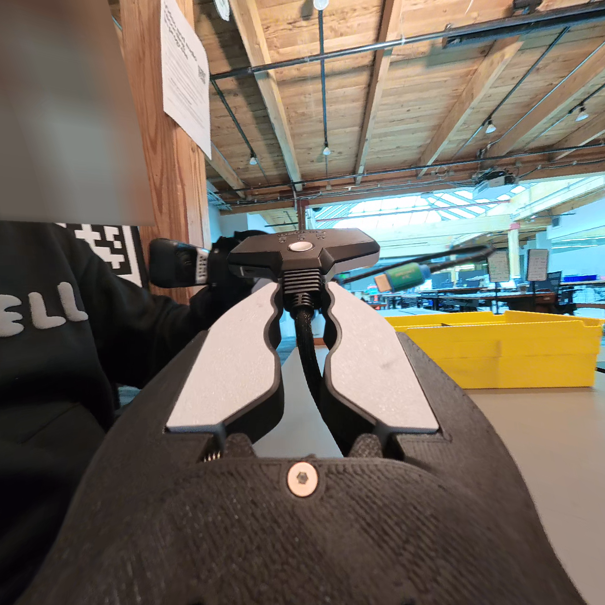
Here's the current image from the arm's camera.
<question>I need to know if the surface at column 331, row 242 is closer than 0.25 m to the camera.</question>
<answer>yes</answer>
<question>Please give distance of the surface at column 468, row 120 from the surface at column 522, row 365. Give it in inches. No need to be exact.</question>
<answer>My estimate is 198 in.</answer>
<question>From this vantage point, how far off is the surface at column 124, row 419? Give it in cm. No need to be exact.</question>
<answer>The depth is 6 cm.</answer>
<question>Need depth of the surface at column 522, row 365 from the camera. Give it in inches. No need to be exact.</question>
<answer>15 in, roughly.</answer>
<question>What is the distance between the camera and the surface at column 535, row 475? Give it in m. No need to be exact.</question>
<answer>I'd say 0.21 m.</answer>
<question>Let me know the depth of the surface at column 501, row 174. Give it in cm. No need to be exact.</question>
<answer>It's about 445 cm away.</answer>
